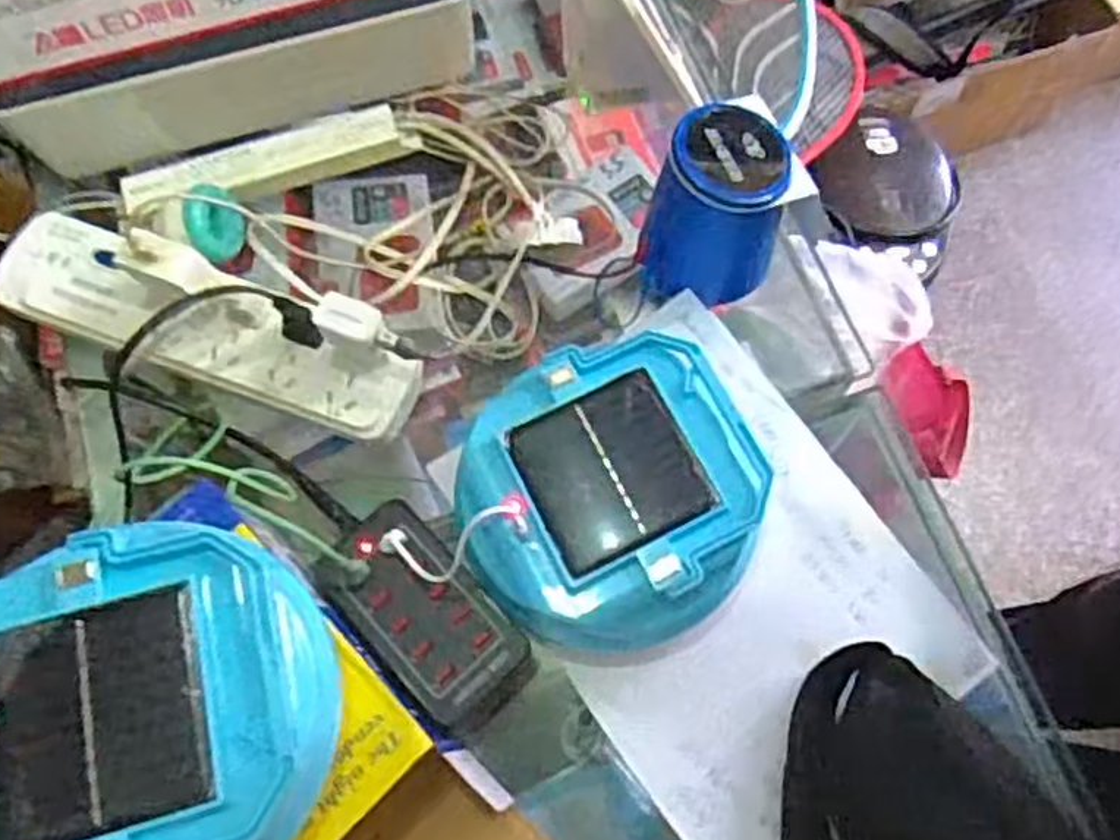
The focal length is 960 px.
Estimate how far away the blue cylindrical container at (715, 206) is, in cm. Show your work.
Endpoints: (756, 110), (706, 308)
Real size ≈ 12.8 cm
Apparent size = √((756 - 706)² + (308 - 110)²) = 204 px
Distance = focal length × real size / apparent size = 960 × 12.8 / 204 = 60.2 cm
